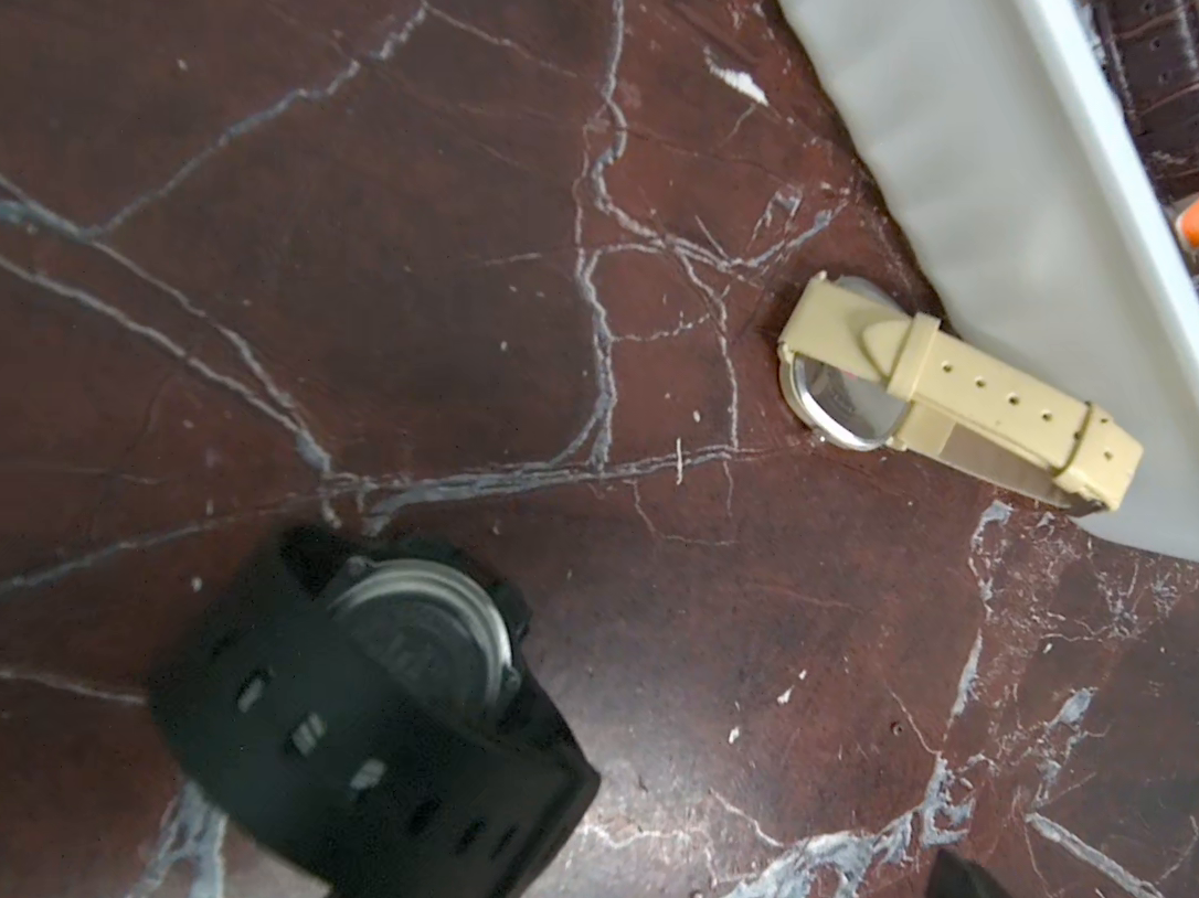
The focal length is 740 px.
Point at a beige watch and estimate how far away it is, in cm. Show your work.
Position in the image: (880, 380)
Opposite edges: (785, 328), (1120, 504)
Apparent span = sqrt((1120 - 785)**2 + (504 - 328)**2) = 378 px
Actual span ~ 7.5 cm
Depth = focal length * actual span / apparent span = 740 * 7.5 / 378 = 14.7 cm
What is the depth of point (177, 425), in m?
0.124
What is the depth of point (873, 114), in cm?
15.7
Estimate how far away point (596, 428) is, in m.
0.154
